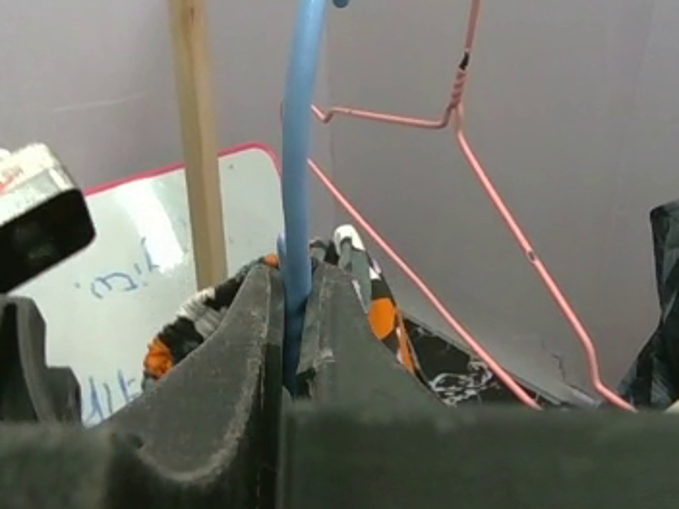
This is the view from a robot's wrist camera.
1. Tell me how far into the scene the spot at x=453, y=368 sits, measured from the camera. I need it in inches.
39.1
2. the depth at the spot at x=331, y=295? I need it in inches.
4.9
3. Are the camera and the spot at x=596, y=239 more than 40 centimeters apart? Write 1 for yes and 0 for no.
1
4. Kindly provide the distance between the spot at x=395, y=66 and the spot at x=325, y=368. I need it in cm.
92.0
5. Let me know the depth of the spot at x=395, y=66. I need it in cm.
98.2
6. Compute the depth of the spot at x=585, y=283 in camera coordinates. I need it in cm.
90.1
